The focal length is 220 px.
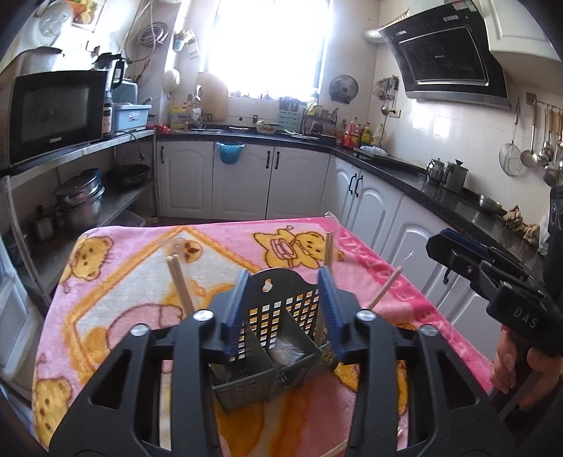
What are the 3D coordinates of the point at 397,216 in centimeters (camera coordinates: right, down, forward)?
(48.2, -3.2, 80.6)

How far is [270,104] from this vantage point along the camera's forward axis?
175.4 centimetres

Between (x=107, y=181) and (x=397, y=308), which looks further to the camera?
(x=107, y=181)

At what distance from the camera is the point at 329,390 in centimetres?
22.7

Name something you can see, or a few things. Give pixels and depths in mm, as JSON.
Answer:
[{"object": "single stick", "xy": [384, 290], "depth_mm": 189}, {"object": "fleecy pink blanket", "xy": [141, 281], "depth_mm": 348}, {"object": "dark grey plastic utensil caddy", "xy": [267, 338], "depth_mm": 245}]

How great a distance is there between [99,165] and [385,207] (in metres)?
1.714

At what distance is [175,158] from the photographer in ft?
4.353

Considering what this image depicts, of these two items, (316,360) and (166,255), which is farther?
(166,255)

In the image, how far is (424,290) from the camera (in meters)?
0.616

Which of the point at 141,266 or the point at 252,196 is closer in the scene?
the point at 141,266

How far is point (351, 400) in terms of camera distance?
0.689 ft

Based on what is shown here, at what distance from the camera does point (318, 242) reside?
1.914 feet

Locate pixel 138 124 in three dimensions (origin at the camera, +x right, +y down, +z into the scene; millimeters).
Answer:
(-877, -613, 1014)

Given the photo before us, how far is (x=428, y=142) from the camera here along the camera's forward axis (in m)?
1.161

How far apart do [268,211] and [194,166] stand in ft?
2.084

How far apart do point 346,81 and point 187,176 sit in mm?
1650

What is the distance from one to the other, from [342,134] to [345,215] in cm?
89.0

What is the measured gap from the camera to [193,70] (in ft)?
4.826
